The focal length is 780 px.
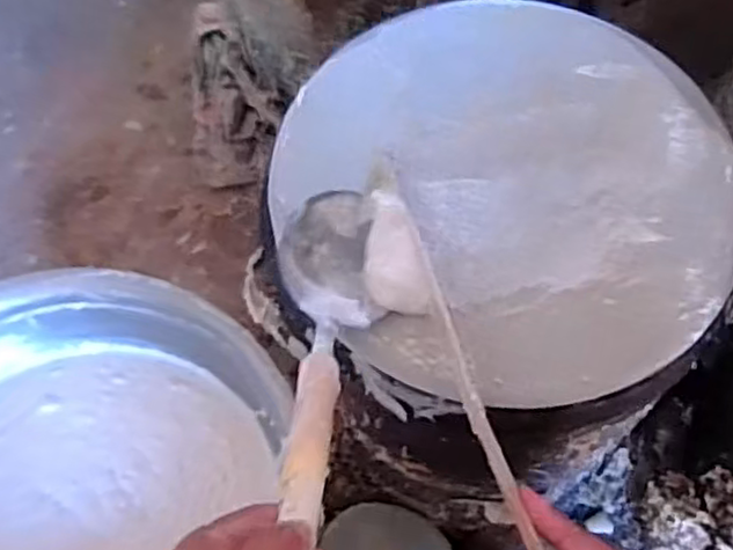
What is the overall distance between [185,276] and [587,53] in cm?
116.0

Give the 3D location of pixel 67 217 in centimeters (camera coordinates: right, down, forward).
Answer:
(-57.9, -11.0, 162.7)

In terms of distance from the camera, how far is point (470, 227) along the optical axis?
0.590 m

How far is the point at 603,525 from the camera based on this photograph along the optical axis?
947 millimetres

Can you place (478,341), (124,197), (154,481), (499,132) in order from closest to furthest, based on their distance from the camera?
(478,341), (499,132), (154,481), (124,197)

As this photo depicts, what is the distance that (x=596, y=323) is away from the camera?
0.552m

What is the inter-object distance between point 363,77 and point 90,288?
41.3 centimetres

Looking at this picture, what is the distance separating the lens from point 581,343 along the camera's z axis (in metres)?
0.549

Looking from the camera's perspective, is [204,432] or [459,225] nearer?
[459,225]

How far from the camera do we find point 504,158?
0.613 metres

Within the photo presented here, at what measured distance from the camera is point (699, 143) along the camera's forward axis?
619 millimetres

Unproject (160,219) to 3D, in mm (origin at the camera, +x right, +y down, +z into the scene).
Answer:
(-414, -110, 1665)

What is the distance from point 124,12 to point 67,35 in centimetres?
13.5

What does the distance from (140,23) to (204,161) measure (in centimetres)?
37.0

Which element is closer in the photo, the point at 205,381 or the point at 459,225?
the point at 459,225

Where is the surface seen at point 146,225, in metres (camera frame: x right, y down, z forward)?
(-0.439, -0.097, 1.659)

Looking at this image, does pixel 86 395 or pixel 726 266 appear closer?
pixel 726 266

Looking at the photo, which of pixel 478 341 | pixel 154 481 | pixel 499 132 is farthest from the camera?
pixel 154 481

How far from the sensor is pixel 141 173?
1.665m

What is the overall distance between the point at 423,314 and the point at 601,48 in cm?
30.1

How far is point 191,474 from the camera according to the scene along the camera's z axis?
2.913 feet

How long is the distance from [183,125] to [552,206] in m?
1.296

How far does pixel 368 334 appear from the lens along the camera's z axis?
561 mm
